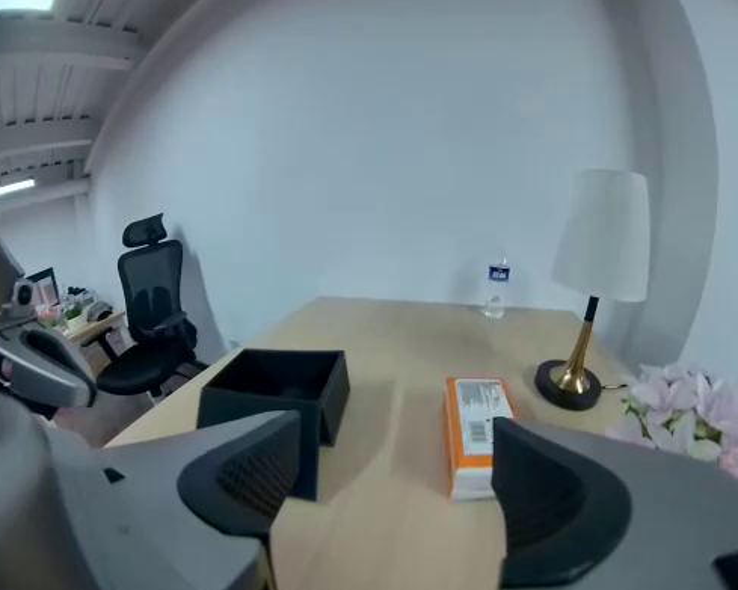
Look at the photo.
<question>How far does the pack at (x=476, y=430) lie from the point of view of this shot, in cm? Digits only.</question>
<answer>21.0</answer>
<question>Can you see whether pixel (x=270, y=307) or pixel (x=515, y=462) is farther from the camera?</question>
<answer>pixel (x=270, y=307)</answer>
<question>Depth of pixel (x=531, y=276) from the viewer, in cm? Digits only.</question>
<answer>63.7</answer>
